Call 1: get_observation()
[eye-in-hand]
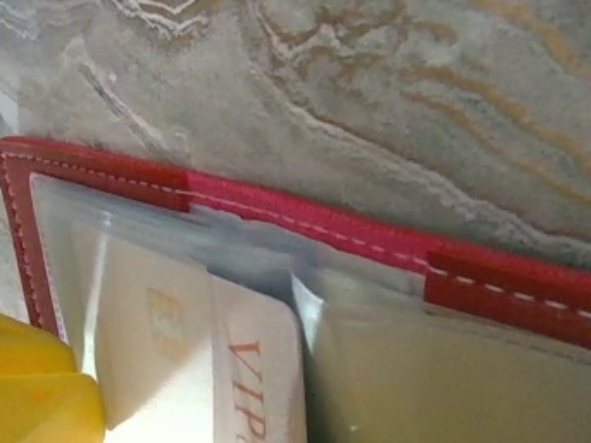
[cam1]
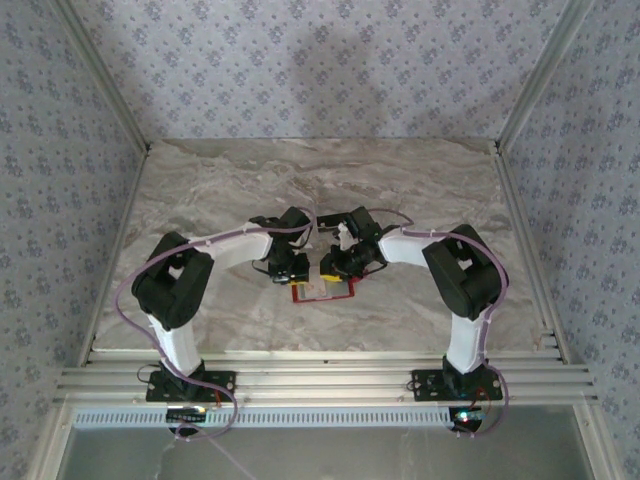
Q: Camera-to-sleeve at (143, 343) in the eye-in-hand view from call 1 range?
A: Approx. 11.2cm
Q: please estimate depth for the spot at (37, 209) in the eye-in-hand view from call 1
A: Approx. 12.8cm
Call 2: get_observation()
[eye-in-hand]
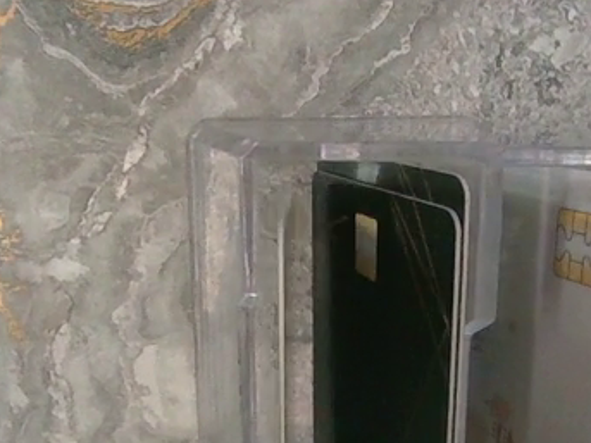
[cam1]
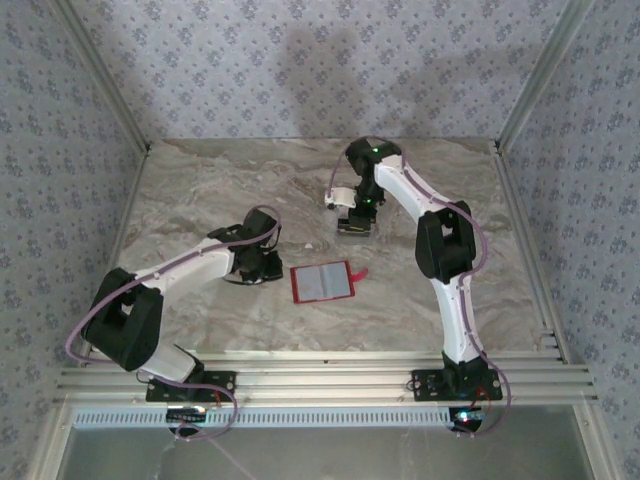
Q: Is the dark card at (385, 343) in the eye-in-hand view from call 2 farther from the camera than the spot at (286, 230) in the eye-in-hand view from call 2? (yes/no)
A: No
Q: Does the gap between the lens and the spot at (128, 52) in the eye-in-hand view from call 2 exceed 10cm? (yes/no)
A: Yes
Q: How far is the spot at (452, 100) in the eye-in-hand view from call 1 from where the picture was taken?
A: Approx. 6.8cm
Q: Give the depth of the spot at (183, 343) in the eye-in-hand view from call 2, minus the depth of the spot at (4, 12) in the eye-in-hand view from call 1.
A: 3.5cm
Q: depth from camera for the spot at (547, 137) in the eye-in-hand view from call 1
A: Approx. 6.3cm
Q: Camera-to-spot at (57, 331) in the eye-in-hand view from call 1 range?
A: Approx. 14.0cm
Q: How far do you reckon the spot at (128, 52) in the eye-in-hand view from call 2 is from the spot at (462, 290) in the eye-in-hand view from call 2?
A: Approx. 9.0cm
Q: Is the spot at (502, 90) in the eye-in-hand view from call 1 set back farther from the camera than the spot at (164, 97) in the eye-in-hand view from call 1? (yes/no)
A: No
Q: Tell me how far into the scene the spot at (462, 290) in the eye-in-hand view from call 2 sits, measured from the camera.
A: Approx. 9.4cm
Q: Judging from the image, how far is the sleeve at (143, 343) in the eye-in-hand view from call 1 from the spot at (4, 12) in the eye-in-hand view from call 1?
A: Approx. 6.6cm
